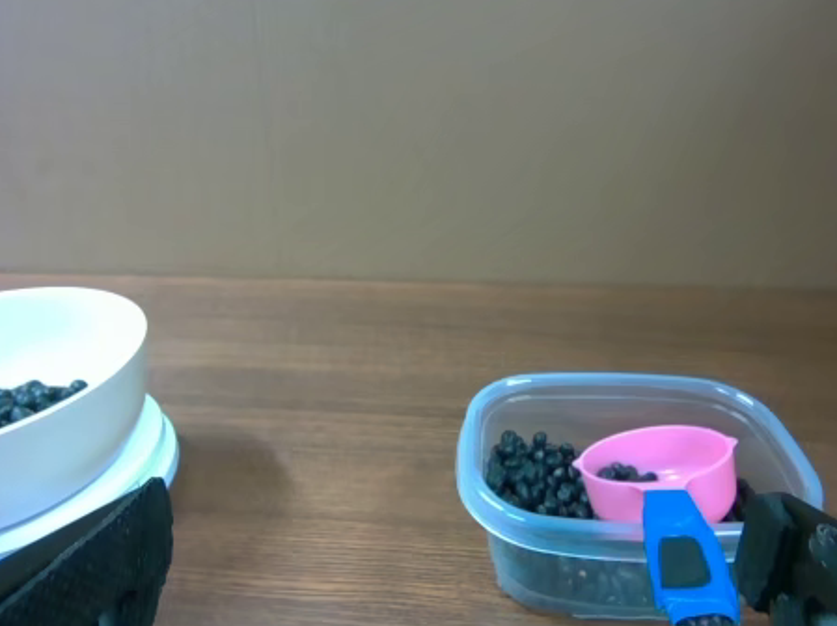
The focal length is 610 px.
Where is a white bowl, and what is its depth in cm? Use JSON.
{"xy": [54, 336], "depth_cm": 37.4}
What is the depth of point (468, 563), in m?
0.313
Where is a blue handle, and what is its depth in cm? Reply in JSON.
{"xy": [685, 554], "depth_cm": 20.5}
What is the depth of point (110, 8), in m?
0.536
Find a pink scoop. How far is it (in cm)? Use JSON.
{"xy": [681, 451], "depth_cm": 32.2}
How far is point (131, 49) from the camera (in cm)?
55.0
